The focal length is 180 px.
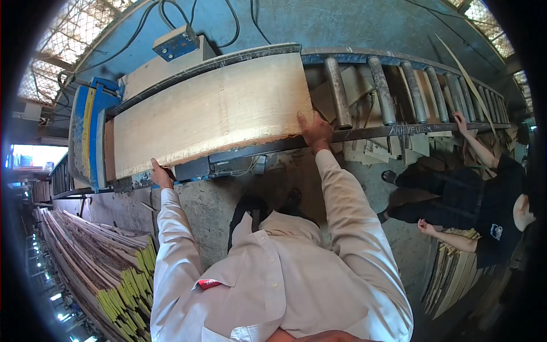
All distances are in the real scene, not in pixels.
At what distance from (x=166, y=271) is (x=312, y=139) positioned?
0.513 meters

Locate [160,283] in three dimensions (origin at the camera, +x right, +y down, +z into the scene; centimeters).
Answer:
(-23.3, 22.5, 24.3)

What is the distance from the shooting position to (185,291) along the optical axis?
23.5 cm

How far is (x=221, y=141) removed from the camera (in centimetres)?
56.6

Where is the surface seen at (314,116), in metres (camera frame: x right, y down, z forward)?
(0.125, -0.179, 0.531)

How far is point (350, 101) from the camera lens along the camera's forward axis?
1222 millimetres

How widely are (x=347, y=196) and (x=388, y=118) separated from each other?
0.395 meters

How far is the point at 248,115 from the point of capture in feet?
1.816

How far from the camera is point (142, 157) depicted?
0.588 meters

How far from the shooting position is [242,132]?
55.9cm

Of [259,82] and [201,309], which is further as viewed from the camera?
[259,82]

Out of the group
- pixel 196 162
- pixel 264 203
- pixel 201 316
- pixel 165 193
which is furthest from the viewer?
pixel 264 203

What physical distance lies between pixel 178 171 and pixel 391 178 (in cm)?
161.7

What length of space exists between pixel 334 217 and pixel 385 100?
1.635 ft

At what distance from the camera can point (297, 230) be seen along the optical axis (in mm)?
503

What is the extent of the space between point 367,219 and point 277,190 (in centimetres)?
110.2

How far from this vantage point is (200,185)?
4.951 feet

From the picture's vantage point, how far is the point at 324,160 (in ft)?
1.632

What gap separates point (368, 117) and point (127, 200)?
8.924 ft

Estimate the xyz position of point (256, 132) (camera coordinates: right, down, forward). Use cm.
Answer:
(-6.1, -13.0, 55.4)

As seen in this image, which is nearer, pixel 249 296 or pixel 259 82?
pixel 249 296

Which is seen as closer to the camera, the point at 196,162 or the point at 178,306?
the point at 178,306

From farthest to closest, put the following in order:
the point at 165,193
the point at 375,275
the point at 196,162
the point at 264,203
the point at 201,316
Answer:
the point at 264,203
the point at 196,162
the point at 165,193
the point at 375,275
the point at 201,316
